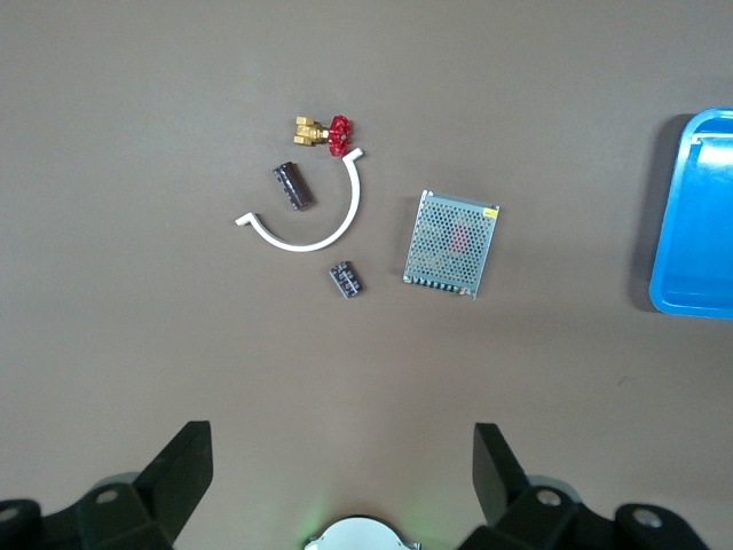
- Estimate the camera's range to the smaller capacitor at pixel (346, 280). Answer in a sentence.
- Its depth is about 0.618 meters.
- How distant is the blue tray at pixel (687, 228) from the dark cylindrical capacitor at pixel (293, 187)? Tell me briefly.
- Roughly 0.535 meters.
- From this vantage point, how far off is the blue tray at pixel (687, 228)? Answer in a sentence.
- That's 0.595 meters.
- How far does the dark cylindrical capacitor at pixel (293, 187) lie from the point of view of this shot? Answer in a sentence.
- Its depth is about 0.596 meters.
